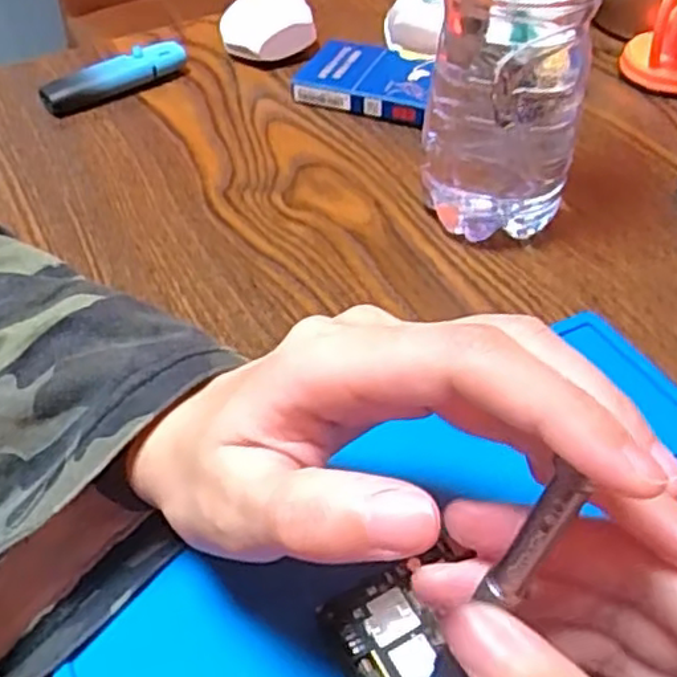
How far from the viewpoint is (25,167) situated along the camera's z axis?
16.24 inches

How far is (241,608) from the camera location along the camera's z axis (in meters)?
0.249

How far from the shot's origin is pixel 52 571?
9.99 inches

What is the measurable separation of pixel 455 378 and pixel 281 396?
43mm

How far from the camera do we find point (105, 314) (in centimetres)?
26.1

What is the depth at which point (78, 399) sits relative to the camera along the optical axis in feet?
0.786

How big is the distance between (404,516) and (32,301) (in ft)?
0.532

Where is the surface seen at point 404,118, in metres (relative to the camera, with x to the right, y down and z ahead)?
(0.035, -0.117, 0.433)

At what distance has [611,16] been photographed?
0.496m

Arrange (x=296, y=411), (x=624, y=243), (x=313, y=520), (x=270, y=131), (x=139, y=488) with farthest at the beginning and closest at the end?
1. (x=270, y=131)
2. (x=624, y=243)
3. (x=139, y=488)
4. (x=296, y=411)
5. (x=313, y=520)

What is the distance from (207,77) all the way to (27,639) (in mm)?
336

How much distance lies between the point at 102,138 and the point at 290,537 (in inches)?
13.01

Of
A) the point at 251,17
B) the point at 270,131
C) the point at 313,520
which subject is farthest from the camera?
the point at 251,17

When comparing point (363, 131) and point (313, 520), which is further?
point (363, 131)

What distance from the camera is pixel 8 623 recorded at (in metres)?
0.243

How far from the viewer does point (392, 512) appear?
15.6 cm

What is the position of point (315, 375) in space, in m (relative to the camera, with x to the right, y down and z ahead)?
(-0.005, 0.008, 0.180)

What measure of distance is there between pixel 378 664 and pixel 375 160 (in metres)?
0.255

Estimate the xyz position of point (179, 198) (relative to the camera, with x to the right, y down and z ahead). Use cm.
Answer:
(-7.7, -6.8, 39.4)

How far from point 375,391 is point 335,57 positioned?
13.16 inches

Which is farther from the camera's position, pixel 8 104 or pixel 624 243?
pixel 8 104

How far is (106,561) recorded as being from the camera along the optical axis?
25.4 cm

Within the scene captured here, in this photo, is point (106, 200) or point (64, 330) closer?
point (64, 330)
